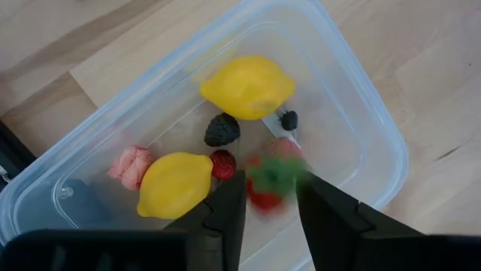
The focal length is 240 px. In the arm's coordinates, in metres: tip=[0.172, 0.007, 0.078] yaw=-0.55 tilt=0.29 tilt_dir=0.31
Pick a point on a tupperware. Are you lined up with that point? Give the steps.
Tupperware: at (368, 143)
Where the gripper would land: (234, 147)
Offset right in the picture ≈ 0.124 m
Offset up in the picture ≈ -0.001 m
Picture right, in the arm's axes = (cos(yaw), sin(yaw)) = (cos(-0.55), sin(-0.55)) = (0.853, -0.523)
Picture up, in the arm's axes = (-sin(yaw), cos(yaw)) = (0.523, 0.853)
Move = offset right × picture right + offset up × picture up = 0.124 × (0.853, -0.523) + (-0.001) × (0.523, 0.853) = (0.105, -0.066) m
Target = tip + move = (0.172, 0.007) + (0.105, -0.066) = (0.277, -0.059) m
Length of the move = √(0.105² + (-0.066)²) = 0.124 m
Lined up (within 0.02 m)? 0.124 ≥ 0.02, so no
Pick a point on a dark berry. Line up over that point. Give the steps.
Dark berry: at (222, 132)
Where the gripper would land: (234, 147)
Offset right in the picture ≈ -0.012 m
Offset up in the picture ≈ 0.015 m
Picture right, in the arm's axes = (cos(yaw), sin(yaw)) = (cos(-0.55), sin(-0.55)) = (0.853, -0.523)
Picture up, in the arm's axes = (-sin(yaw), cos(yaw)) = (0.523, 0.853)
Move = offset right × picture right + offset up × picture up = -0.012 × (0.853, -0.523) + 0.015 × (0.523, 0.853) = (-0.002, 0.019) m
Target = tip + move = (0.172, 0.007) + (-0.002, 0.019) = (0.170, 0.026) m
Length of the move = √((-0.002)² + 0.019²) = 0.019 m
Lined up before moving (within 0.02 m)? 0.019 < 0.02, so yes
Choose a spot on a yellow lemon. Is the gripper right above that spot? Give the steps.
Yellow lemon: at (249, 87)
Where the gripper would land: (234, 147)
Offset right in the picture ≈ 0.004 m
Offset up in the picture ≈ 0.045 m
Picture right, in the arm's axes = (cos(yaw), sin(yaw)) = (cos(-0.55), sin(-0.55)) = (0.853, -0.523)
Picture up, in the arm's axes = (-sin(yaw), cos(yaw)) = (0.523, 0.853)
Move = offset right × picture right + offset up × picture up = 0.004 × (0.853, -0.523) + 0.045 × (0.523, 0.853) = (0.027, 0.036) m
Target = tip + move = (0.172, 0.007) + (0.027, 0.036) = (0.199, 0.043) m
Length of the move = √(0.027² + 0.036²) = 0.045 m
Lined up (within 0.02 m)? 0.045 ≥ 0.02, so no
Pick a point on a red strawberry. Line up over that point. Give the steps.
Red strawberry: at (222, 158)
Where the gripper would land: (234, 147)
Offset right in the picture ≈ -0.011 m
Offset up in the picture ≈ -0.005 m
Picture right, in the arm's axes = (cos(yaw), sin(yaw)) = (cos(-0.55), sin(-0.55)) = (0.853, -0.523)
Picture up, in the arm's axes = (-sin(yaw), cos(yaw)) = (0.523, 0.853)
Move = offset right × picture right + offset up × picture up = -0.011 × (0.853, -0.523) + (-0.005) × (0.523, 0.853) = (-0.012, 0.001) m
Target = tip + move = (0.172, 0.007) + (-0.012, 0.001) = (0.160, 0.008) m
Length of the move = √((-0.012)² + 0.001²) = 0.012 m
Lined up before moving (within 0.02 m)? 0.012 < 0.02, so yes
